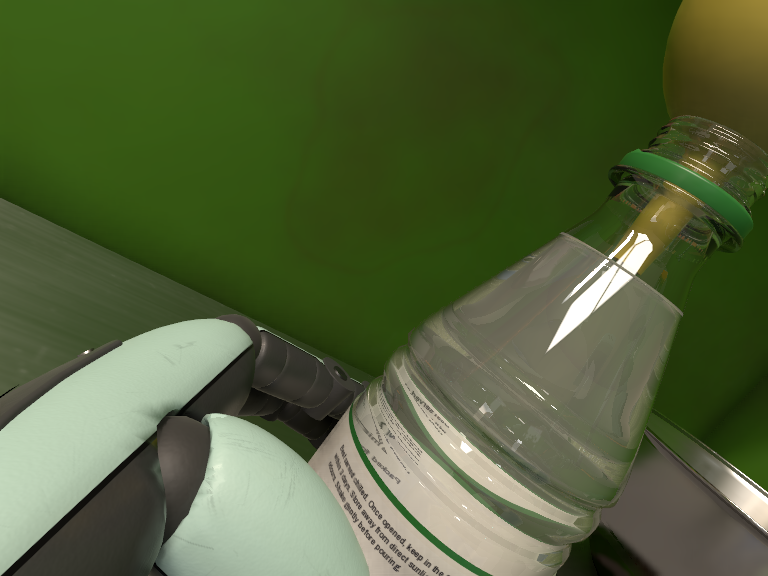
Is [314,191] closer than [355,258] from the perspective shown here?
Yes

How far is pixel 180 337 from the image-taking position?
94mm

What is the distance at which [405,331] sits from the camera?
484 mm

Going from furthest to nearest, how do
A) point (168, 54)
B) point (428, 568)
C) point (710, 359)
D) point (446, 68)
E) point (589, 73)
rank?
point (710, 359) → point (589, 73) → point (446, 68) → point (168, 54) → point (428, 568)

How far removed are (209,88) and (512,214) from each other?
270 millimetres

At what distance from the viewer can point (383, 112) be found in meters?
0.396

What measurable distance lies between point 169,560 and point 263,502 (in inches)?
0.54

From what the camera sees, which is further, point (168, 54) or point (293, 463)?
point (168, 54)

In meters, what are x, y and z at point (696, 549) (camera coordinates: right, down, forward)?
(0.191, 0.160, 0.314)

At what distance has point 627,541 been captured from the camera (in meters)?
0.352

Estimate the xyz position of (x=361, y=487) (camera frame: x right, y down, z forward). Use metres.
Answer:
(-0.005, 0.044, 0.113)

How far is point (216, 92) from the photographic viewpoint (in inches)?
14.26

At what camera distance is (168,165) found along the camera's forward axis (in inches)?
14.70

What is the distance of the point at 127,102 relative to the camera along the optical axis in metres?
0.351

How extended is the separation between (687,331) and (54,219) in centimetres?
62.6

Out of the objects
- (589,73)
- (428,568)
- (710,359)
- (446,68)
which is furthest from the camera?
(710,359)

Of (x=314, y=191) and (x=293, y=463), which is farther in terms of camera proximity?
(x=314, y=191)

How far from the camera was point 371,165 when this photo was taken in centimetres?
41.2

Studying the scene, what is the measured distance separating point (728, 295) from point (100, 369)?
0.657 metres

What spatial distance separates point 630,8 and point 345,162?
262mm

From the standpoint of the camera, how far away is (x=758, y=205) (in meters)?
0.533

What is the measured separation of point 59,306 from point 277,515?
0.886 feet

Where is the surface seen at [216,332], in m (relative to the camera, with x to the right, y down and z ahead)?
(-0.033, 0.009, 0.102)
